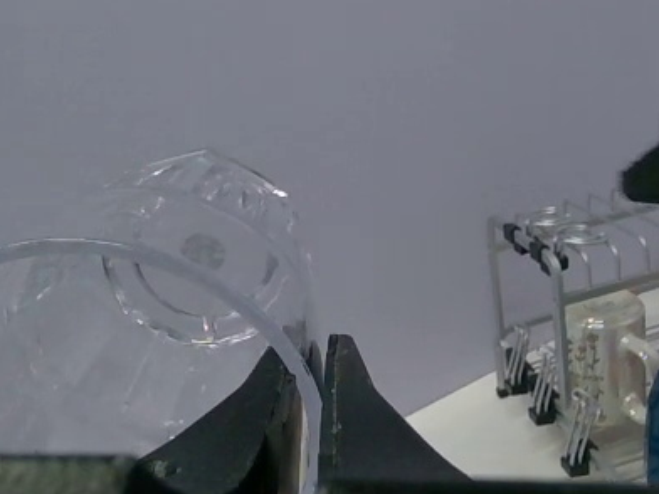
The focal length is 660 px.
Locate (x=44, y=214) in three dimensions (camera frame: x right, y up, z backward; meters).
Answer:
(-0.247, 0.028, -0.575)

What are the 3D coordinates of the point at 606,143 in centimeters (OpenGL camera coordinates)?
(36.4, 13.6, -86.0)

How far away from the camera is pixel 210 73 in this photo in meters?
0.612

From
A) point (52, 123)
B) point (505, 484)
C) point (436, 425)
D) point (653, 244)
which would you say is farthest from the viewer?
point (436, 425)

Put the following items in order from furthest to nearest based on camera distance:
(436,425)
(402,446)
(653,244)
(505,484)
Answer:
(436,425), (653,244), (402,446), (505,484)

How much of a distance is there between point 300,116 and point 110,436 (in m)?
0.532

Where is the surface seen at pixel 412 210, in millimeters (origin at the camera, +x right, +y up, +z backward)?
(94, 41, -747)

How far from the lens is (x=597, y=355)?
62.5 centimetres

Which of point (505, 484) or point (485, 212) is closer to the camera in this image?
point (505, 484)

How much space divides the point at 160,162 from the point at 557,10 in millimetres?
496

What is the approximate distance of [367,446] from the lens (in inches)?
3.27

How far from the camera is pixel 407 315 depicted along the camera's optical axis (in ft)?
2.552

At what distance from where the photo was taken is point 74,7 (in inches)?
21.70

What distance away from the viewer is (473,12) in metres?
0.723

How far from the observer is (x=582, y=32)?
79.9 centimetres

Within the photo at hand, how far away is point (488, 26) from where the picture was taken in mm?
736

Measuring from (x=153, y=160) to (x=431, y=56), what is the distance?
1.035 ft

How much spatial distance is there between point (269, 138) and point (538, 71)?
1.145 ft

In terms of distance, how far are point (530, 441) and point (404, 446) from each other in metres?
0.703

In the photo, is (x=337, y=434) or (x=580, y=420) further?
(x=580, y=420)

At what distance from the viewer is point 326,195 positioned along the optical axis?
69.4 cm

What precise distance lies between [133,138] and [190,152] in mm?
53

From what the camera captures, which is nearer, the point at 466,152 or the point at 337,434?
the point at 337,434
